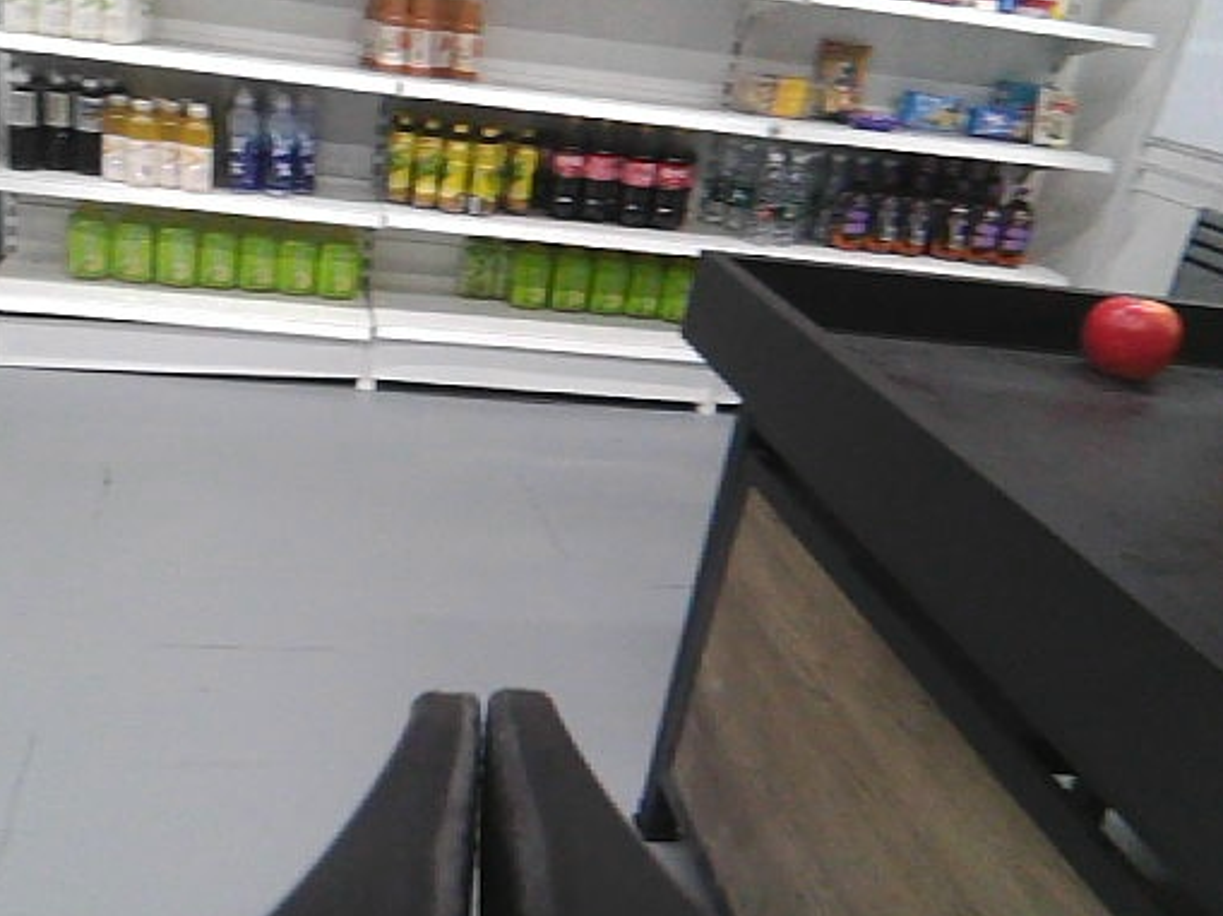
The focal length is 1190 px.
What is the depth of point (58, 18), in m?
2.602
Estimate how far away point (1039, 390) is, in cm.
122.7
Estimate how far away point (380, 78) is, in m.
2.787
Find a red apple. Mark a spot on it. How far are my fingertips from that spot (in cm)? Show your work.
Where the fingertips would meet: pixel (486, 779), depth ≈ 12.0 cm
Red apple: pixel (1130, 337), depth ≈ 127.6 cm
Forward = object depth - fingertip depth = 127.6 - 12.0 = 115.6 cm
Right of the fingertips ≈ 68.7 cm
Down from the fingertips ≈ -18.5 cm
Straight-line distance = √(forward² + right² + down²) = √(115.6² + 68.7² + (-18.5)²) = 135.7 cm
